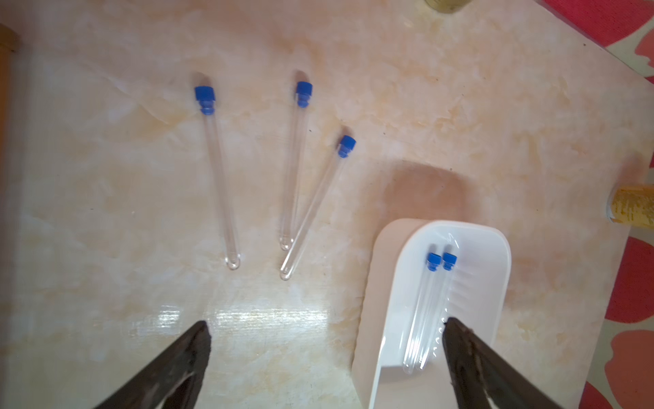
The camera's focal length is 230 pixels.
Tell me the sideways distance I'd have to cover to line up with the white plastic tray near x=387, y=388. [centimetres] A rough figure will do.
right 9
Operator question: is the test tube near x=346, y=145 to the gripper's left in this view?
No
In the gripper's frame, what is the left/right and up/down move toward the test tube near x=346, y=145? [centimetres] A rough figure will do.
right 3, up 3
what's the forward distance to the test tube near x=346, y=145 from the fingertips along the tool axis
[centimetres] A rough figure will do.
18
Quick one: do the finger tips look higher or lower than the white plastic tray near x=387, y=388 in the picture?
Higher
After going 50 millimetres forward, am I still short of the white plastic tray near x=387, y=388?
Yes
